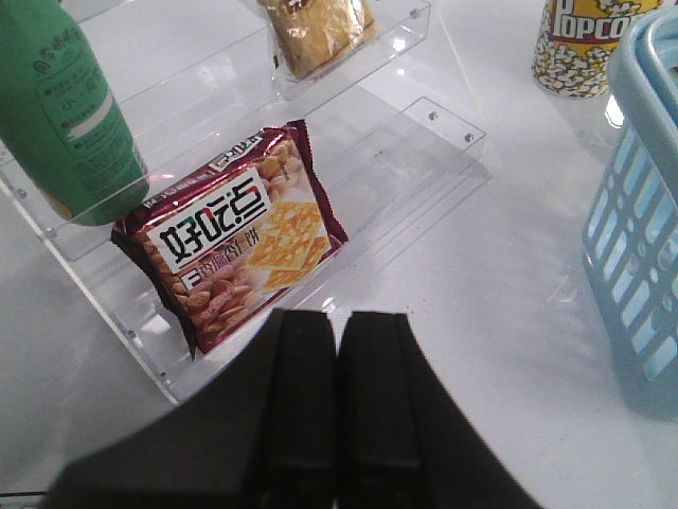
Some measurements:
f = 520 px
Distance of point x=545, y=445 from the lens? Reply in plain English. About 350 mm.
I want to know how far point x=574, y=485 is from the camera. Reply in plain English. Around 335 mm.
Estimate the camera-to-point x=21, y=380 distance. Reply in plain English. Point x=21, y=380 sits about 392 mm away.
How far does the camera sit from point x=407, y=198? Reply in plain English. 483 mm.
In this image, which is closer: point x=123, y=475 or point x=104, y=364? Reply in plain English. Going with point x=123, y=475.
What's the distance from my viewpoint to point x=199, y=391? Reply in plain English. I'd estimate 82 mm.
